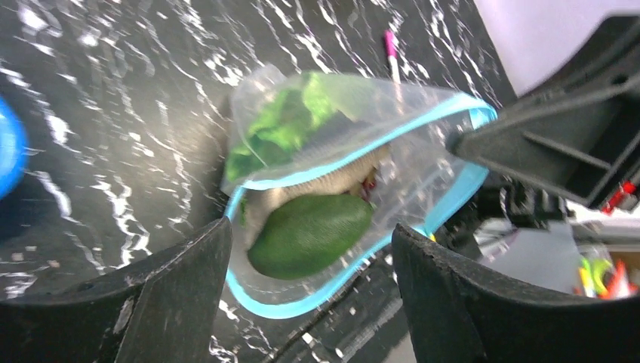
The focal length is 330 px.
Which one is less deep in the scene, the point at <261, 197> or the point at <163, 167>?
The point at <261, 197>.
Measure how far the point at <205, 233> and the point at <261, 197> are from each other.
About 0.115 metres.
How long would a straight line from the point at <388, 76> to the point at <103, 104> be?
About 0.398 metres.
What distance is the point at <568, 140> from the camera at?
About 0.177 metres.
